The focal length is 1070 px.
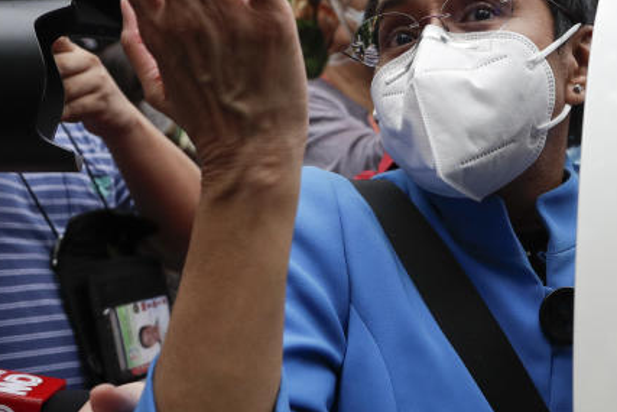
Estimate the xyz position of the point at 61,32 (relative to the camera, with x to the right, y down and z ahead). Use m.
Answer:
(-0.27, -0.19, 1.23)

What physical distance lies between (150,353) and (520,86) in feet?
3.05

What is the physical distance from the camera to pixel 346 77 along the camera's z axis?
2861 mm

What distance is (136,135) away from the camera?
2.06 metres

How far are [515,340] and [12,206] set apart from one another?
3.54 ft

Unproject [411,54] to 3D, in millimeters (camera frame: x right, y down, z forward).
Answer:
(138, -204, 1434)

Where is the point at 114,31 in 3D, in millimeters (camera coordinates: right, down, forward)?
(-319, -292, 1847)

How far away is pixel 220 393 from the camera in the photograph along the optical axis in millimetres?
945

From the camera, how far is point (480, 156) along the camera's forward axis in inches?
53.0

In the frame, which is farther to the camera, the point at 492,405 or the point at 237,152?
the point at 492,405

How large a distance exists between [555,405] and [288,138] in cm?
49

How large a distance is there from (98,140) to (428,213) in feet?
3.99

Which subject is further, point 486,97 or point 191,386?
point 486,97

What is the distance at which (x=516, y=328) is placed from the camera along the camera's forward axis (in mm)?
1266

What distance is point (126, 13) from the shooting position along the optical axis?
3.96 feet

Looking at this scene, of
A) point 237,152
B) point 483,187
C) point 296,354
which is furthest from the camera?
point 483,187

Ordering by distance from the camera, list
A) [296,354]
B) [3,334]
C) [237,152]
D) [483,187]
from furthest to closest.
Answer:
[3,334], [483,187], [296,354], [237,152]

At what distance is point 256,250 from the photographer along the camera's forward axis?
3.09 ft

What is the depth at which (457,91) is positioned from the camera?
4.50ft

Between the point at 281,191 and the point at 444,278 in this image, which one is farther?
the point at 444,278

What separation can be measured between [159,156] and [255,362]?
1.21 meters

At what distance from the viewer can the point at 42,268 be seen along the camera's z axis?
6.58 ft

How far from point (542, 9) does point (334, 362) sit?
63cm
